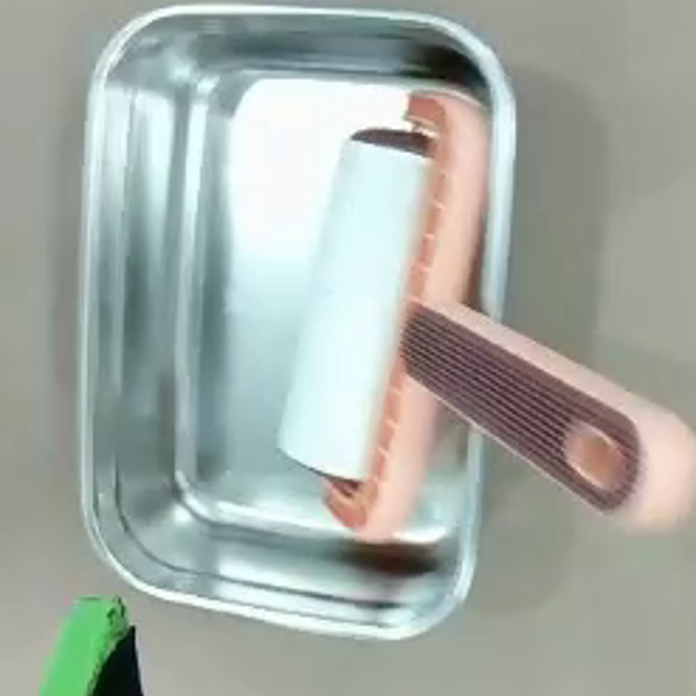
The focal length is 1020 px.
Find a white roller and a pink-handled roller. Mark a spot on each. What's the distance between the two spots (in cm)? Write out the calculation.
White roller: at (328, 409), depth ≈ 30.7 cm
Pink-handled roller: at (393, 348), depth ≈ 29.4 cm
Offset across the image ≈ 2.7 cm
Depth offset = 30.7 - 29.4 = 1.3 cm
Total distance = √(offset across the image² + depth offset²) = √(2.7² + 1.3²) = 3.0 cm
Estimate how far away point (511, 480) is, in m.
0.349
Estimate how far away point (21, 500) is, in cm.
38.5
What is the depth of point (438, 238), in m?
0.281
